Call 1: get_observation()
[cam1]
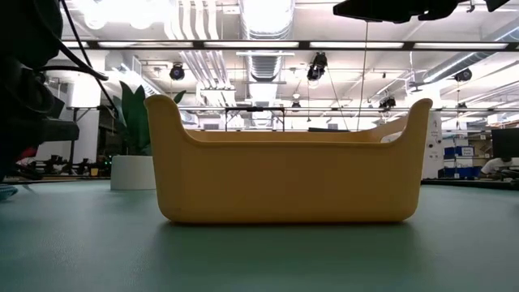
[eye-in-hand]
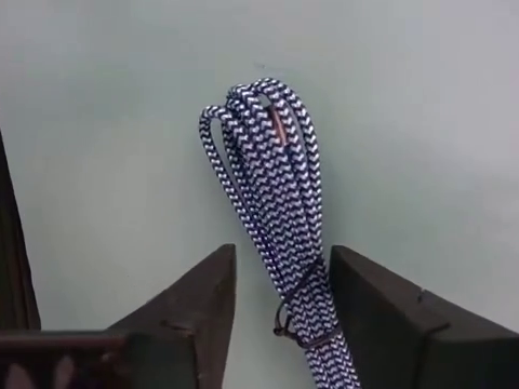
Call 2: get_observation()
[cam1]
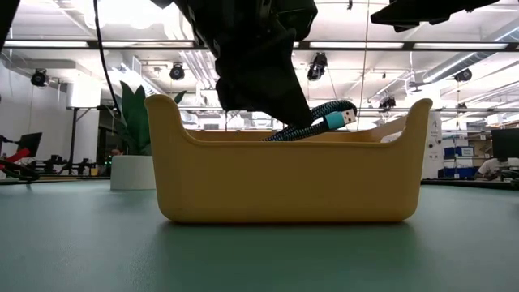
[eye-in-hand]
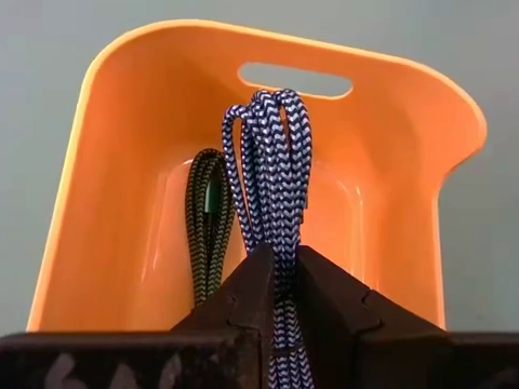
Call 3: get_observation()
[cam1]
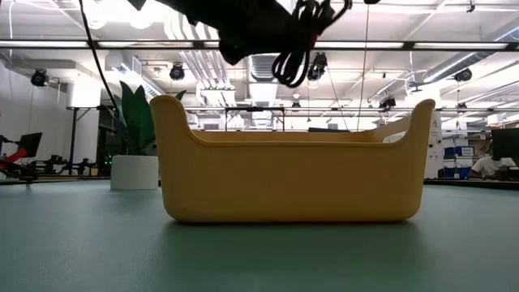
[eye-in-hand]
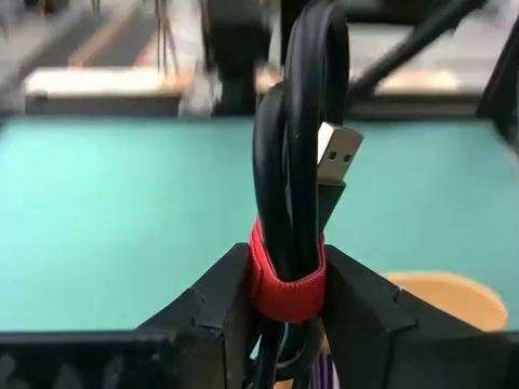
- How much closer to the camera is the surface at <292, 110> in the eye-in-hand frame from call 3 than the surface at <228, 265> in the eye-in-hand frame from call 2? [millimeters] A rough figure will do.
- 107 millimeters
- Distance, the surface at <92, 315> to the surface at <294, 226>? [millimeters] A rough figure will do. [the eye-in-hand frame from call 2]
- 95 millimeters
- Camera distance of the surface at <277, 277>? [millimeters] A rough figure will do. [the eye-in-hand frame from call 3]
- 87 millimeters
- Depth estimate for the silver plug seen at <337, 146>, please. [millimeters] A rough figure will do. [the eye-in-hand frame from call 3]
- 97 millimeters
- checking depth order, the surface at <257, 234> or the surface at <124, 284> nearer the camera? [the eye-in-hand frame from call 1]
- the surface at <257, 234>
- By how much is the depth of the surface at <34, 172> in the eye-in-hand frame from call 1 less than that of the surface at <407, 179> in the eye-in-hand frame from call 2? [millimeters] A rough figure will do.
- 50 millimeters
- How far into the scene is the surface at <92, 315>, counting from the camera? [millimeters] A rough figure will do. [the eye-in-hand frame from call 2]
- 138 millimeters
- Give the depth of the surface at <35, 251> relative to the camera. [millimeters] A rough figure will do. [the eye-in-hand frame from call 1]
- 132 millimeters
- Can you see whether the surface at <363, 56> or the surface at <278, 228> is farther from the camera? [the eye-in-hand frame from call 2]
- the surface at <363, 56>
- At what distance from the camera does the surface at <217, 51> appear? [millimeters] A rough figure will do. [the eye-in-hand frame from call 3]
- 459 millimeters
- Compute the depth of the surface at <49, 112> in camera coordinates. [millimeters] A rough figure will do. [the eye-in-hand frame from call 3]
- 575 millimeters
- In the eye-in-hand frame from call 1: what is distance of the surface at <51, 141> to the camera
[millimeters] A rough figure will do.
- 121 millimeters
